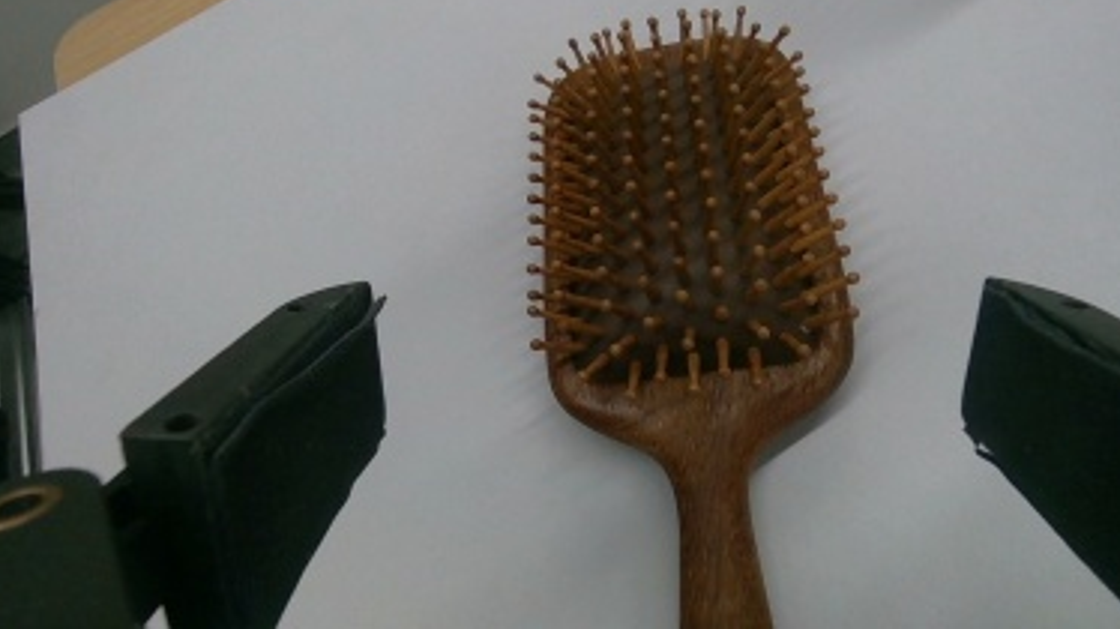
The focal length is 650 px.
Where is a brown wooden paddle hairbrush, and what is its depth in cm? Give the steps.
Location: (687, 271)
Opposite edges: (540, 317), (854, 317)
Size in pixels = 854 - 540 = 314 px
Actual size ≈ 8.1 cm
Depth = focal length × actual size / size in pixels = 650 × 8.1 / 314 = 16.8 cm
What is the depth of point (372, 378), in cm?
8.9
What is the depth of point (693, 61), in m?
0.205
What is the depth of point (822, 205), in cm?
17.6
